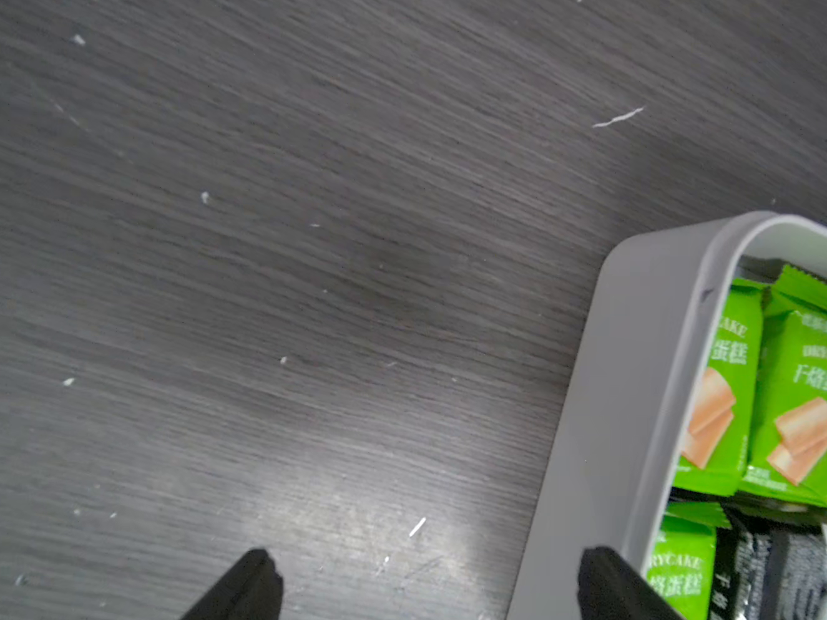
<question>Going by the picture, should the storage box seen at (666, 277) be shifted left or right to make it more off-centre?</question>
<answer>right</answer>
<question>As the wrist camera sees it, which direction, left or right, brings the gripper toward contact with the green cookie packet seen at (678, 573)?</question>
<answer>right</answer>
